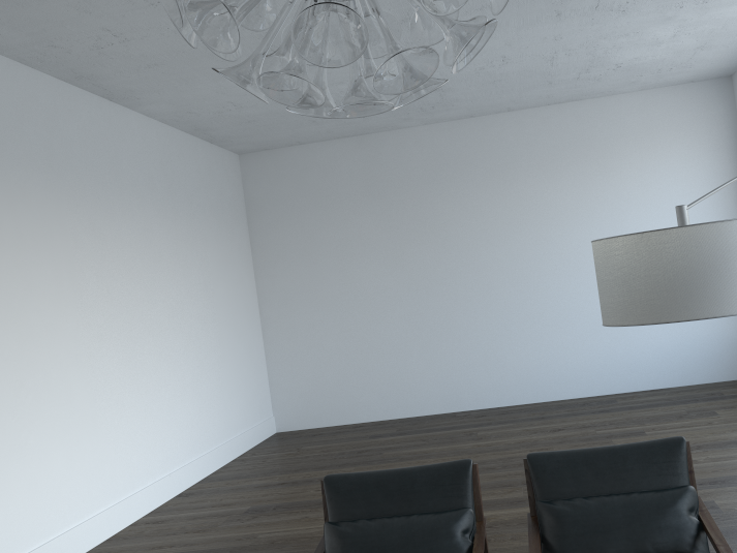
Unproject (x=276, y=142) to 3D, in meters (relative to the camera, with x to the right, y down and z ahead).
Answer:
(-1.01, -1.48, 10.12)

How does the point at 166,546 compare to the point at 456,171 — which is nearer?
the point at 166,546

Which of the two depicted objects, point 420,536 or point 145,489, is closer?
point 420,536

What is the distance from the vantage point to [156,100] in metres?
7.56

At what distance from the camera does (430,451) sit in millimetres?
7963

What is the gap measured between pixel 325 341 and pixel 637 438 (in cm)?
419

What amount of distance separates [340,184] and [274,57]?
29.4 feet

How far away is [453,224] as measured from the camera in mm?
10190

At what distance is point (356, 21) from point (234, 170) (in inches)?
369

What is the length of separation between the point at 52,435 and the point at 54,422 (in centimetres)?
9

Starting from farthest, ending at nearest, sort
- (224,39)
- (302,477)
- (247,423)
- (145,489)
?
(247,423), (302,477), (145,489), (224,39)

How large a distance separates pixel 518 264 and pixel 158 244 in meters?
4.07

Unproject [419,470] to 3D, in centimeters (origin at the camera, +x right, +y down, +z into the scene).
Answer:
(21, 79, 373)

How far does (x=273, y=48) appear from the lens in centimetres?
647

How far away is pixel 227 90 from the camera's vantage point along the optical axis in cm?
752

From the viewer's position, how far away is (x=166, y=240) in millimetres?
8131

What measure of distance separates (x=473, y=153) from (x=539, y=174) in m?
0.75

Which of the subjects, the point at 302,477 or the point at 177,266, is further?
the point at 177,266

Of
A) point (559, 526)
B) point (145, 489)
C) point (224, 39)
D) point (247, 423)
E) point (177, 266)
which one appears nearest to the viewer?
point (224, 39)

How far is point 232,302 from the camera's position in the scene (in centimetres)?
966

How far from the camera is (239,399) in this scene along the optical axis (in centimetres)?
947

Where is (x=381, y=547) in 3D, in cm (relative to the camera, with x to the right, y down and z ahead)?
(5, 103, 348)

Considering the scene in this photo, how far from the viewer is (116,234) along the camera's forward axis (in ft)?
23.4
